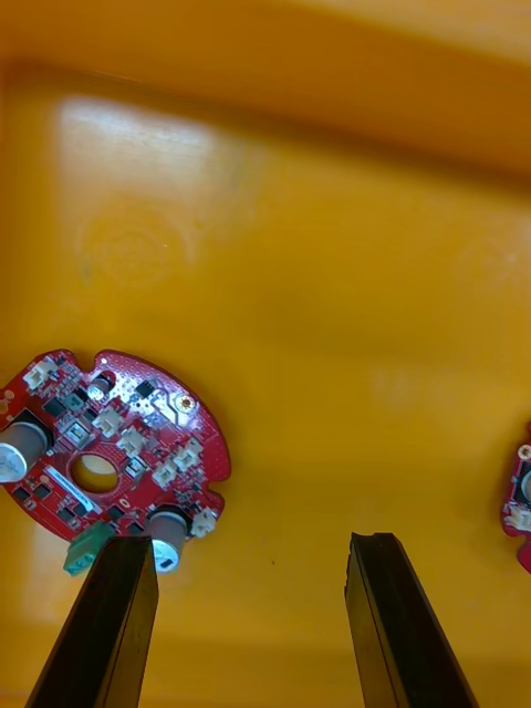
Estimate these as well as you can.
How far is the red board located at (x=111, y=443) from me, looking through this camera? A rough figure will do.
About 16 cm
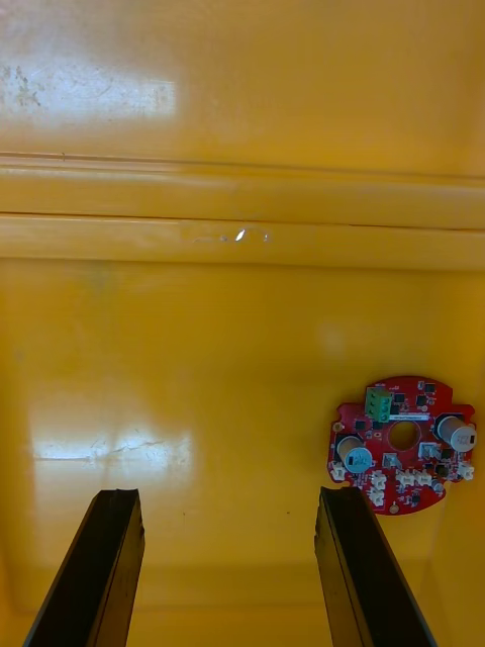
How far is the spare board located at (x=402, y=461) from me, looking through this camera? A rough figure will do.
About 24 cm
